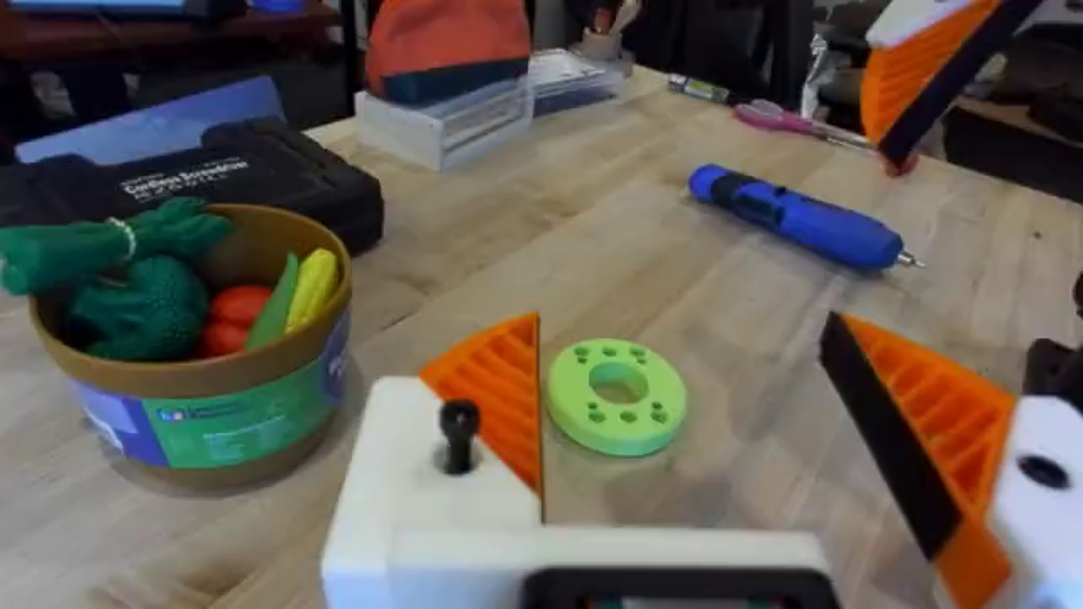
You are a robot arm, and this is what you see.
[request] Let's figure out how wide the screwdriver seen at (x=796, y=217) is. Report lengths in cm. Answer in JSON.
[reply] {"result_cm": 4.5}
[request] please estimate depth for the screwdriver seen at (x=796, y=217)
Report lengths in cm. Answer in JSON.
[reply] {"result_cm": 57.6}
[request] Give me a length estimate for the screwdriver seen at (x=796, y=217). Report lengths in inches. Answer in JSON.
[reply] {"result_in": 9.1}
